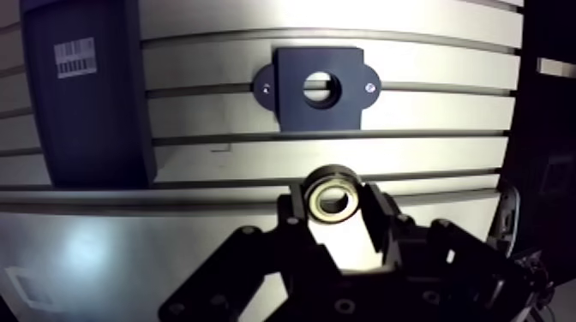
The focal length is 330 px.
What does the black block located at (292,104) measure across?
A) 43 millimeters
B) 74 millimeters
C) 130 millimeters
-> B
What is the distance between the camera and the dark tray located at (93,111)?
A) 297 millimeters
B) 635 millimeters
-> A
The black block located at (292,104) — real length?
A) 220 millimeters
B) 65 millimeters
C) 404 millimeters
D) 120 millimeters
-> D
